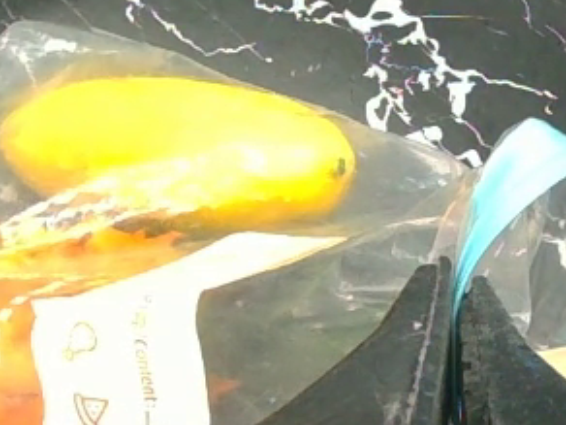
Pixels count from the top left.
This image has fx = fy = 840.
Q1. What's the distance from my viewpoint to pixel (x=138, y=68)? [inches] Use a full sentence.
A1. The z-distance from the camera to pixel (x=138, y=68) is 14.0 inches.

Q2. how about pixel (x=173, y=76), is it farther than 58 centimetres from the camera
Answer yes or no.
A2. No.

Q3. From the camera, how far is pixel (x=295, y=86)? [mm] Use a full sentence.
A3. Pixel (x=295, y=86) appears at a camera distance of 361 millimetres.

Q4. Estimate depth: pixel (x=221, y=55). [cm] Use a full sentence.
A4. From the lens, pixel (x=221, y=55) is about 36.2 centimetres away.

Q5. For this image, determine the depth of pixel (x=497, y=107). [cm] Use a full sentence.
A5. The range from the camera to pixel (x=497, y=107) is 36.9 centimetres.

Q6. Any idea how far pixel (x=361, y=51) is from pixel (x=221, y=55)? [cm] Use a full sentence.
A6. A string stretched from pixel (x=361, y=51) to pixel (x=221, y=55) would measure 6.0 centimetres.

